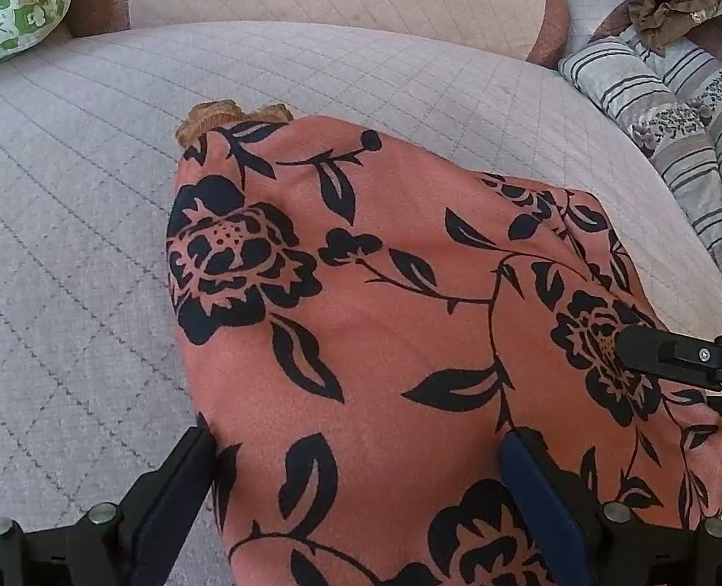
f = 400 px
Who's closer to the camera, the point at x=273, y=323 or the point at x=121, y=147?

The closer one is the point at x=273, y=323.

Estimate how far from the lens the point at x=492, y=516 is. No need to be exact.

It's about 11 centimetres away.

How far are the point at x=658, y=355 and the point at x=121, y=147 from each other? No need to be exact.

34 centimetres

